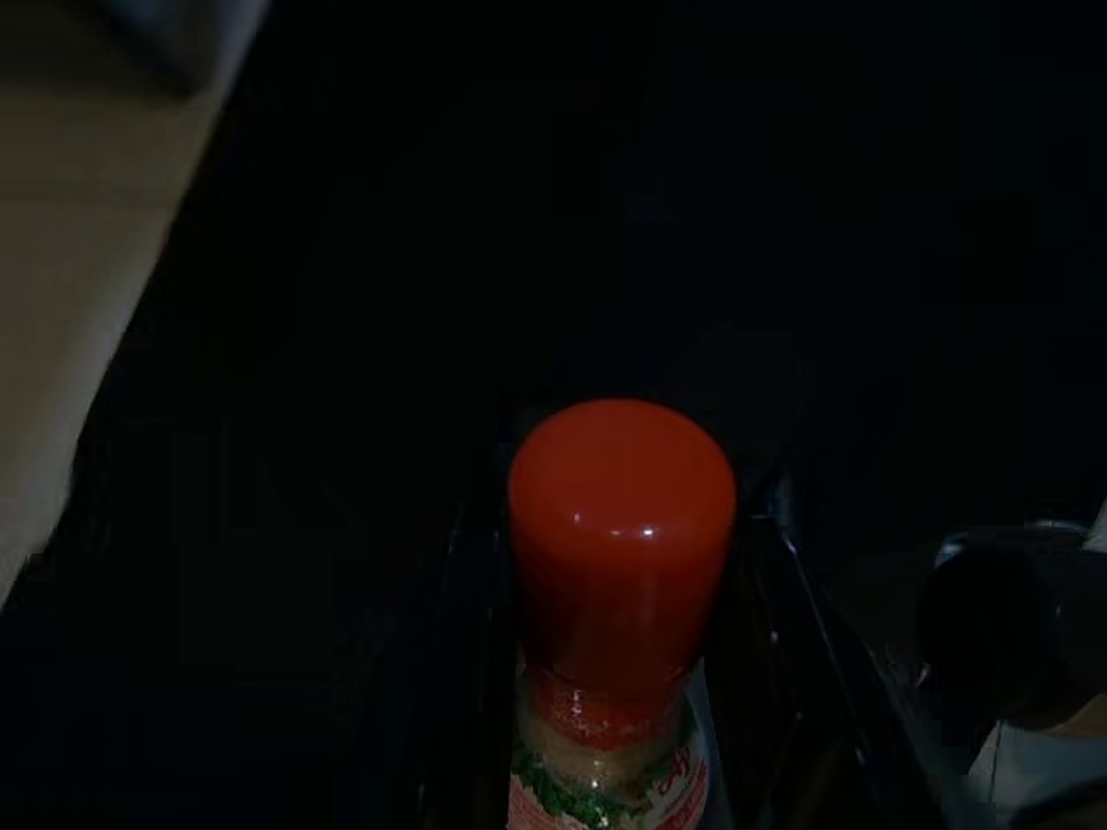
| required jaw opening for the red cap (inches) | 0.9 |
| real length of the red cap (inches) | 1.4 |
